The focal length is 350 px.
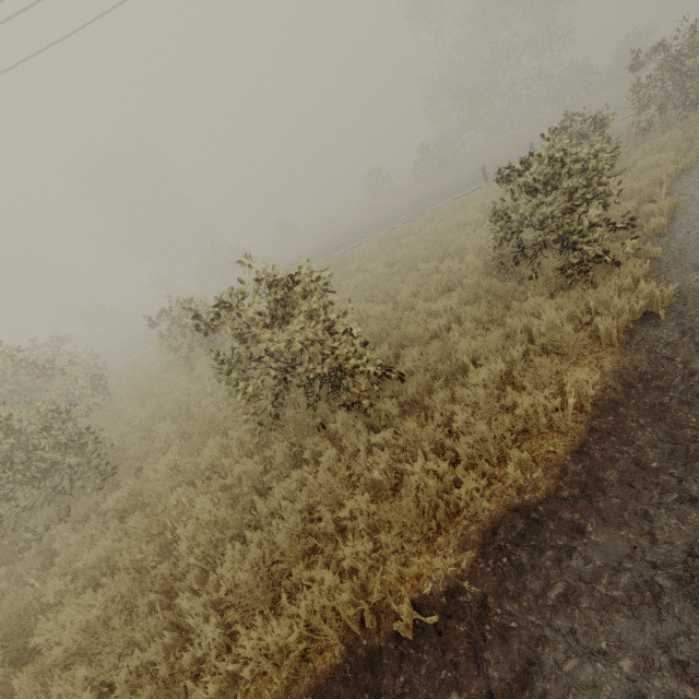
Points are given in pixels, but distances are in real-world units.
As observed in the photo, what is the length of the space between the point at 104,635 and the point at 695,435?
6911 mm

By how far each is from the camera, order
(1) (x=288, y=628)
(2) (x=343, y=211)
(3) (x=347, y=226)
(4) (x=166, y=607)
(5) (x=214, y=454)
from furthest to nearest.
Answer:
(2) (x=343, y=211) → (3) (x=347, y=226) → (5) (x=214, y=454) → (4) (x=166, y=607) → (1) (x=288, y=628)

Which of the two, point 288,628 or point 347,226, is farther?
point 347,226

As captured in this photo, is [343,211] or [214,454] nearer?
[214,454]

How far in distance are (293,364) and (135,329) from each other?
95.6 feet

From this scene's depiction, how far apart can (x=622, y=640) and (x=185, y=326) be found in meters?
12.0

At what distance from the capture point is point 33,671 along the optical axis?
375 centimetres

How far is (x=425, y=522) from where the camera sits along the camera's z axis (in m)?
3.71

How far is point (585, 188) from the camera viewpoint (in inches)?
250

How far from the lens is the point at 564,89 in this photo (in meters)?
28.9

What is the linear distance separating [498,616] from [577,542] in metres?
0.97

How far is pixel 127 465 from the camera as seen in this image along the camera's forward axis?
7383mm

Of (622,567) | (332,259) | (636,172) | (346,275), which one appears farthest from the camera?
(332,259)

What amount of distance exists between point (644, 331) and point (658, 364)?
0.78m

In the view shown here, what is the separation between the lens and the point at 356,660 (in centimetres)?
310

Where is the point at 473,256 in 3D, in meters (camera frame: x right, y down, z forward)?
(3.28, -2.47, 9.25)

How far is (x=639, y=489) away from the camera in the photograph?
10.8ft

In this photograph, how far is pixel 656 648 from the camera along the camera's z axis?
2441mm

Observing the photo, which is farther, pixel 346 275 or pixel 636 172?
pixel 346 275
